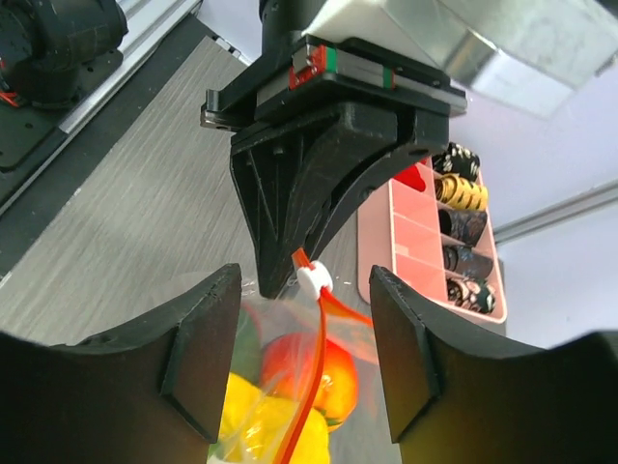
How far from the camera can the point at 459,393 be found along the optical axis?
6.1cm

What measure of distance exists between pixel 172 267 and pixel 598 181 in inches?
27.41

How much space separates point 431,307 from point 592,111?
2.052 feet

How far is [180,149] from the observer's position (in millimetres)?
452

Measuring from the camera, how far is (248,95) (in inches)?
6.16

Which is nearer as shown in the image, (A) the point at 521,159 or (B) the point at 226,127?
(B) the point at 226,127

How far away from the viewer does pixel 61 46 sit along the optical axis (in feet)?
0.95

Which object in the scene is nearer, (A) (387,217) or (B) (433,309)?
(B) (433,309)

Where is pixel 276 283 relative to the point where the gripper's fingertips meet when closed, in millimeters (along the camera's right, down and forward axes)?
(-15, 9, 44)

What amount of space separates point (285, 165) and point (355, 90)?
5.7 centimetres

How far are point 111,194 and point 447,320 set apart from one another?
1.263ft

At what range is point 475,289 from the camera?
539 millimetres

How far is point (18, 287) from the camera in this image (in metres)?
0.32

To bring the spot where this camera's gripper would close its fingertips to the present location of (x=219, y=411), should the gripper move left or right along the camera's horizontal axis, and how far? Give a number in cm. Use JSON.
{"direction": "left", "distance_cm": 2.6}

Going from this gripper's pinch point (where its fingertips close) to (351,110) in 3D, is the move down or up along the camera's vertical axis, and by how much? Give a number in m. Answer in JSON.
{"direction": "up", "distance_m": 0.056}

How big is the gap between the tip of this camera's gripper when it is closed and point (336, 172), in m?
0.04

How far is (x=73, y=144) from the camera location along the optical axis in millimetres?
391

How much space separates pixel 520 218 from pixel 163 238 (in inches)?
27.05

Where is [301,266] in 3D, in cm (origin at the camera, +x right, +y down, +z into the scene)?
(-0.4, 1.5, 16.7)

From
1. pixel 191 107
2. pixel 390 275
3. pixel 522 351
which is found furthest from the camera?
pixel 191 107

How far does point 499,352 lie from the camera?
6.6cm

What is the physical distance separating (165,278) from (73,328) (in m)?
0.09

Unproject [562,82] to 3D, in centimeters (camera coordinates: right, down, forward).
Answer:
(6.0, -3.6, 9.0)

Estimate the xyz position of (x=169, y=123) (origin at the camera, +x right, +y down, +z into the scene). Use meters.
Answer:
(-0.171, -0.131, 0.457)

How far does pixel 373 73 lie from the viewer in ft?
0.40

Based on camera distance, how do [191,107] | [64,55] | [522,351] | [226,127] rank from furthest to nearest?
1. [191,107]
2. [64,55]
3. [226,127]
4. [522,351]
